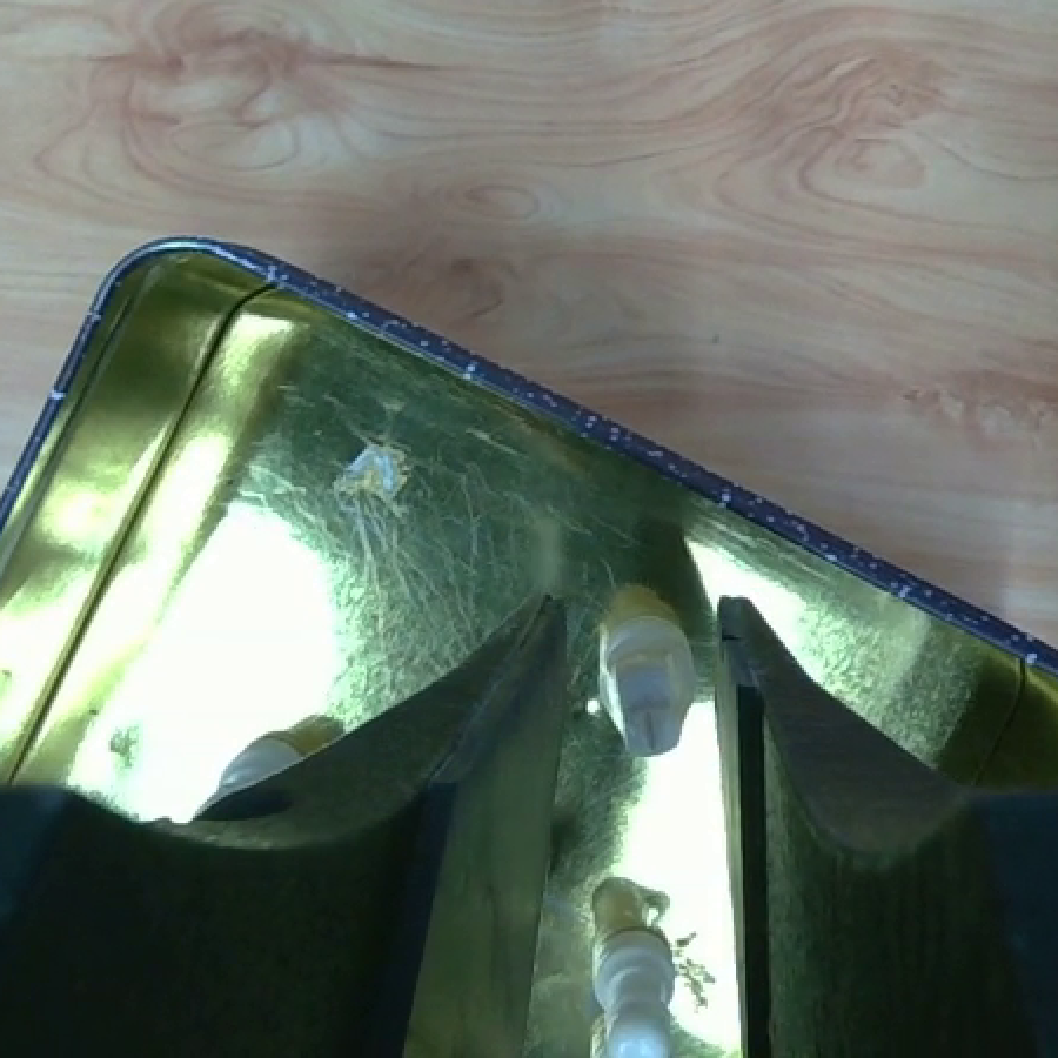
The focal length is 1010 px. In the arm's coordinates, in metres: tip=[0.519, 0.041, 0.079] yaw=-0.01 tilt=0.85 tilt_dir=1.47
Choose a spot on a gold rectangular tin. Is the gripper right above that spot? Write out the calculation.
Gold rectangular tin: at (304, 492)
Spot straight below the gripper: (625, 583)
Gap right in the image ≈ -0.061 m
Gap up in the image ≈ 0.017 m
Image right, in the arm's axes = (cos(yaw), sin(yaw)) = (cos(-0.01), sin(-0.01)) = (1.000, -0.010)
Image up, in the arm's axes = (-sin(yaw), cos(yaw)) = (0.010, 1.000)
Move = gap right * image right + gap up * image up = -0.061 * (1.000, -0.010) + 0.017 * (0.010, 1.000) = (-0.061, 0.018) m
New position = tip + move = (0.519, 0.041) + (-0.061, 0.018) = (0.458, 0.059) m
Length of the move = sqrt((-0.061)^2 + 0.018^2) = 0.064 m
Lined up (within 0.02 m)? 0.064 >= 0.02, so no
